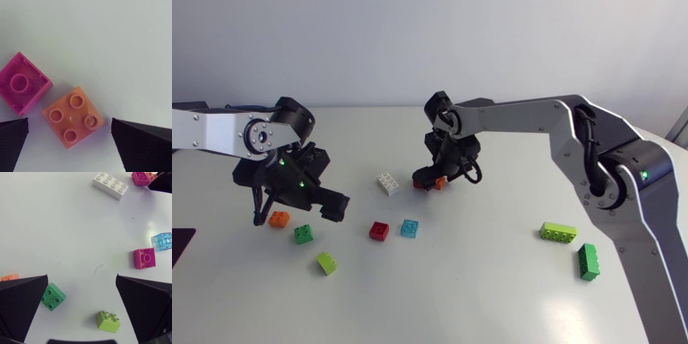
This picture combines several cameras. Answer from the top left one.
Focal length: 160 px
How wide does the orange square brick at (72, 115) measure?
[a] 15 mm [b] 30 mm
b
Camera-to-orange square brick at (72, 115) range?
[a] 100 mm [b] 172 mm
a
Tell me how far into the scene the pink brick at (21, 83) sits, measured from the camera.
[a] 53 mm [b] 106 mm
b
